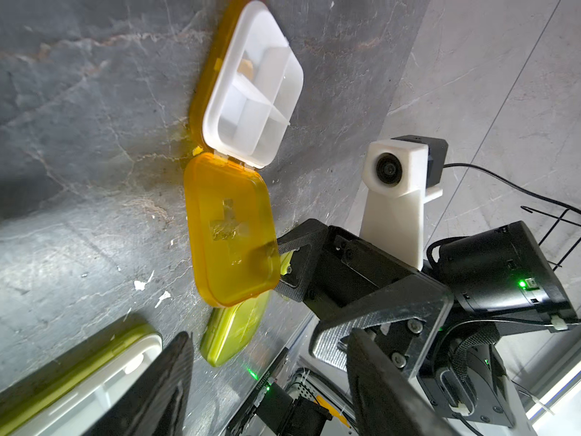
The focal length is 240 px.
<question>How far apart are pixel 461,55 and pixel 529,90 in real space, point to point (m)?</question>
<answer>0.125 meters</answer>
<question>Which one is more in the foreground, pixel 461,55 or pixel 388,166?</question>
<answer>pixel 388,166</answer>
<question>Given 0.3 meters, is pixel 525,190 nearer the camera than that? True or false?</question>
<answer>false</answer>
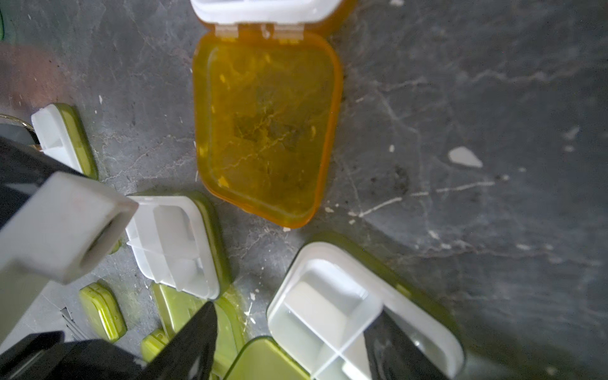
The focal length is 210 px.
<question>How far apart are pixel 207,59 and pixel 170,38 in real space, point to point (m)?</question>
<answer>0.039 meters</answer>
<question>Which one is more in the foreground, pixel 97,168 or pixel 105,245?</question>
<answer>pixel 105,245</answer>
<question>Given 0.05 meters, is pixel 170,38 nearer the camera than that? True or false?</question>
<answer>false</answer>
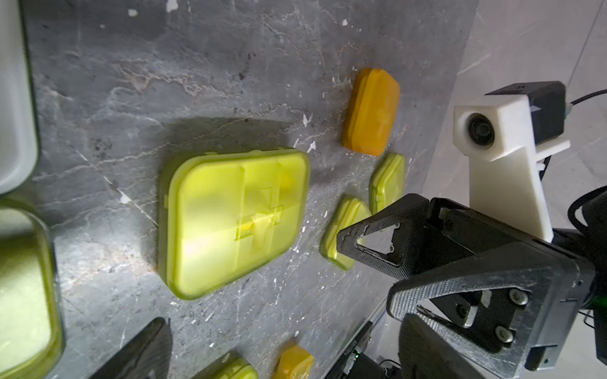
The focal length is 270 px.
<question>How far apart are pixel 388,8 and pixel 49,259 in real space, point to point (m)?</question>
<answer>0.293 meters</answer>
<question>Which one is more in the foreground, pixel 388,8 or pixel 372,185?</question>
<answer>pixel 388,8</answer>
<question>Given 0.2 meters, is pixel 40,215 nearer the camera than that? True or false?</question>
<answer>true</answer>
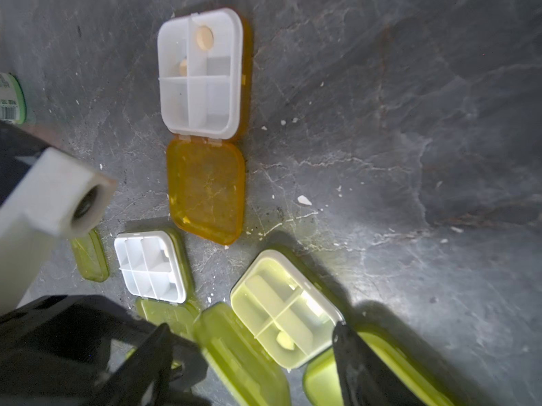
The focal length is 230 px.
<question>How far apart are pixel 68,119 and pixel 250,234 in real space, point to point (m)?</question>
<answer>0.260 meters</answer>
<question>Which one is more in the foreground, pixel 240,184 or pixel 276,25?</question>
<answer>pixel 276,25</answer>
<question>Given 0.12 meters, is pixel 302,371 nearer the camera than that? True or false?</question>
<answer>false</answer>
